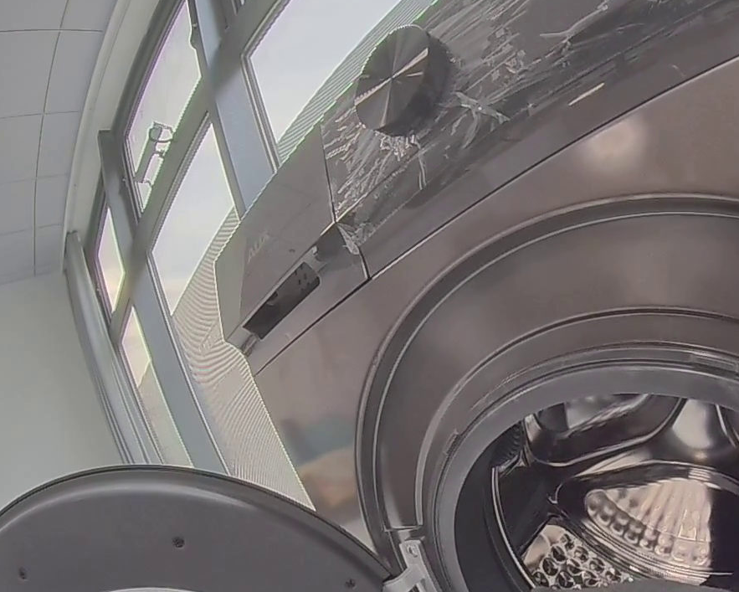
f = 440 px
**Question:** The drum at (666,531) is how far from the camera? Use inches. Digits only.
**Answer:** 16.0

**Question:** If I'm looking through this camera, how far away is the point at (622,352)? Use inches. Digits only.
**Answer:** 6.9

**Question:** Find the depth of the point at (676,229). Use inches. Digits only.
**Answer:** 6.0

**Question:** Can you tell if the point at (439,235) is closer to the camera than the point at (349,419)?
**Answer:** Yes.

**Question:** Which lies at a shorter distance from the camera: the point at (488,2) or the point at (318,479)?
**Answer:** point at (488,2)

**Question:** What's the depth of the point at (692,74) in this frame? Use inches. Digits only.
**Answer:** 5.3

